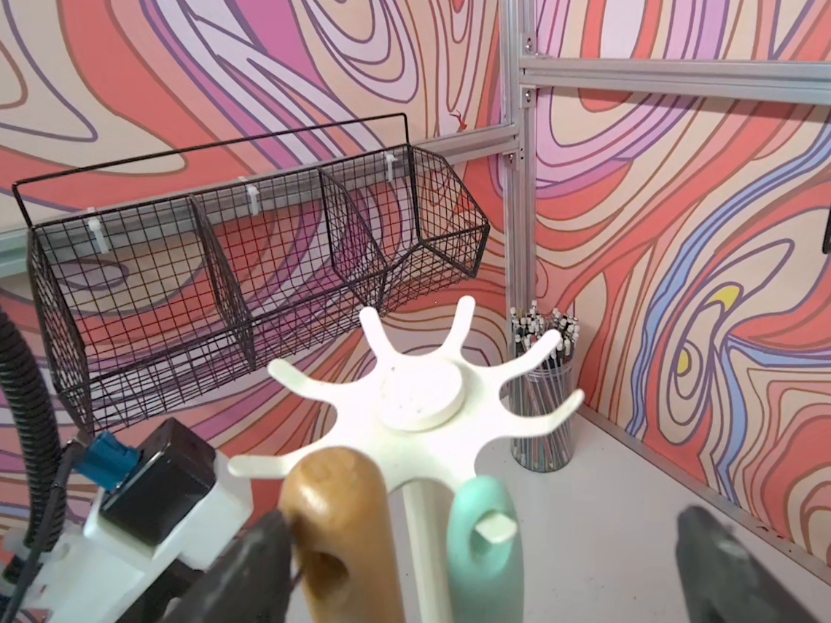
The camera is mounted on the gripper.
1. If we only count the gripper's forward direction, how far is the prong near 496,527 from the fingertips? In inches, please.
0.5
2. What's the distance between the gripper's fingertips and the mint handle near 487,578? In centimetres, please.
3.0
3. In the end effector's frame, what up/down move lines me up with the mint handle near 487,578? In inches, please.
1.1 down
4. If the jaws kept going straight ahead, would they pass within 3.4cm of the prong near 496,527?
yes
